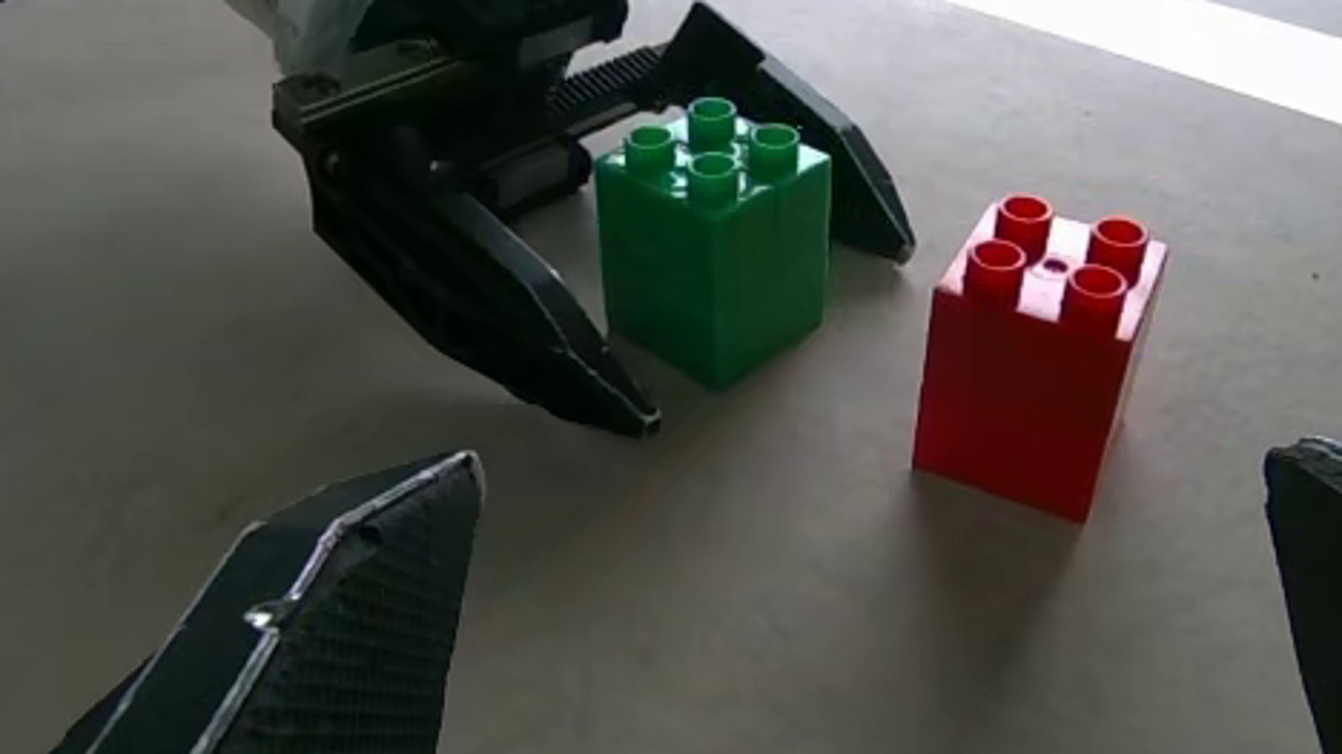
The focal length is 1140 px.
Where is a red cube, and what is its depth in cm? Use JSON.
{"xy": [1042, 308], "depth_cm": 17.5}
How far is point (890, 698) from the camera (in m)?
0.163
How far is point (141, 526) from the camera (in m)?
0.187
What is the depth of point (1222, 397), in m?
0.213
